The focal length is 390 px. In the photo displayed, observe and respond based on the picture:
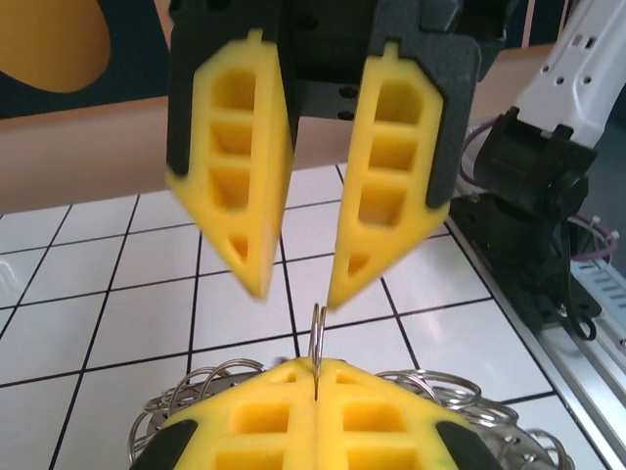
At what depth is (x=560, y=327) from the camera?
0.35 meters

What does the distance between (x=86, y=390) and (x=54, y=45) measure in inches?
17.81

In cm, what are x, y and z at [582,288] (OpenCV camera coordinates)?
(26.4, 5.0, 37.2)

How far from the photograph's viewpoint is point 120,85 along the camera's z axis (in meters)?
0.56

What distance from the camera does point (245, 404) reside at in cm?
7.2

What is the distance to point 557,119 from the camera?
0.999 feet

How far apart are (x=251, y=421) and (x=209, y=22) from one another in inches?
3.55

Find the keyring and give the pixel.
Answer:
(220, 377)

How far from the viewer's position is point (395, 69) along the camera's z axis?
0.09 meters

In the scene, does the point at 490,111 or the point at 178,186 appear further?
the point at 490,111

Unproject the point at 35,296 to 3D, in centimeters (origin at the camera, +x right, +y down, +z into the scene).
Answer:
(-31.2, 6.7, 43.4)

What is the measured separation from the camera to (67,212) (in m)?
0.56

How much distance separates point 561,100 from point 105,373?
1.489 feet

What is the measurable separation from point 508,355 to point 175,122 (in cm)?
34.1

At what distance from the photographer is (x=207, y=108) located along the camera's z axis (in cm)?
9.4

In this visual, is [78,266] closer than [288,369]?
No

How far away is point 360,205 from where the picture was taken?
97mm

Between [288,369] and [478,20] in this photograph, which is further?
[478,20]
